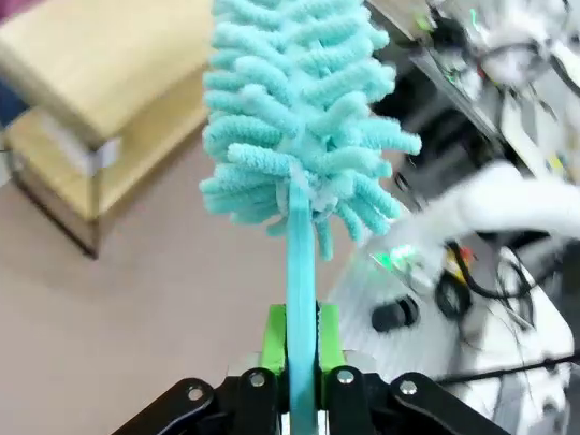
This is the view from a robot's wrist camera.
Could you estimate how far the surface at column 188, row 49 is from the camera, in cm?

Roughly 39.7 cm from the viewpoint.

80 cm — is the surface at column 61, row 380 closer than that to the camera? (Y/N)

Y

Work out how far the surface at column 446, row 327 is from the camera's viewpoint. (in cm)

It's about 108.1 cm away.

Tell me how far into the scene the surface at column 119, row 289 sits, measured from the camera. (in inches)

Approximately 23.2 in.

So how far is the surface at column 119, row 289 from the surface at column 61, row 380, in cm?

Somewhere around 18.0 cm.

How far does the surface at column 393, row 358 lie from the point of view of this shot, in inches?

About 36.8 in from the camera.

